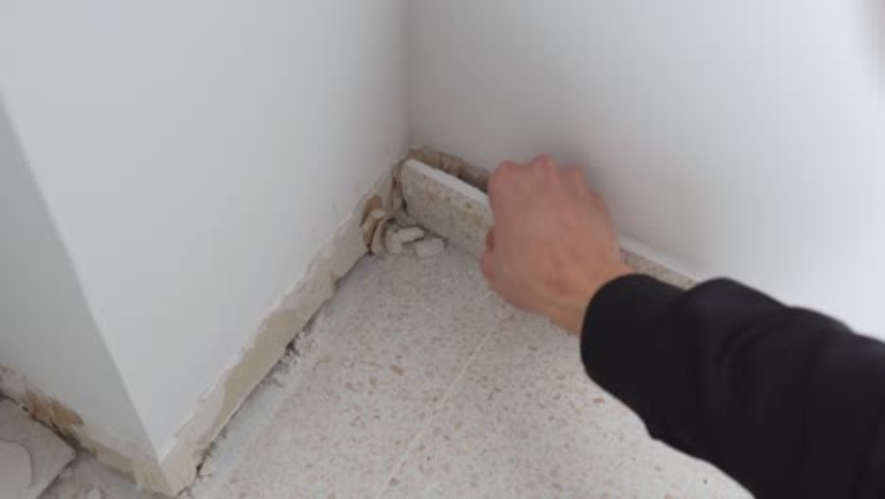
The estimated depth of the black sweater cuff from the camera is 101.0 centimeters.
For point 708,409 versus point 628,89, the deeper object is point 628,89.
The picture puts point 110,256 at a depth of 100.9 centimeters.
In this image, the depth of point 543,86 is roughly 119.7 centimeters.
